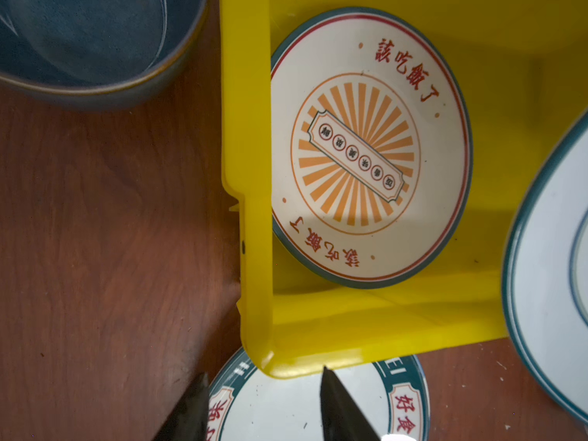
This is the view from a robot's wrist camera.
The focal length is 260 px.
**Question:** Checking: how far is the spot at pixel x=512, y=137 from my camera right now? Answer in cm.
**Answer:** It's roughly 31.2 cm from the lens.

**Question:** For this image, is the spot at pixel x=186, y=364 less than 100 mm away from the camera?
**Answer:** no

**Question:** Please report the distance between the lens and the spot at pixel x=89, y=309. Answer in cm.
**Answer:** I'd say 16.4 cm.

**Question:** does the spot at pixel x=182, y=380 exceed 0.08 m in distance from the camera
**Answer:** yes

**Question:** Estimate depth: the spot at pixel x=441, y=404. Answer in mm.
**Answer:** That's 281 mm.

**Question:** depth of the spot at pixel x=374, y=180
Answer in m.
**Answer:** About 0.231 m from the camera.

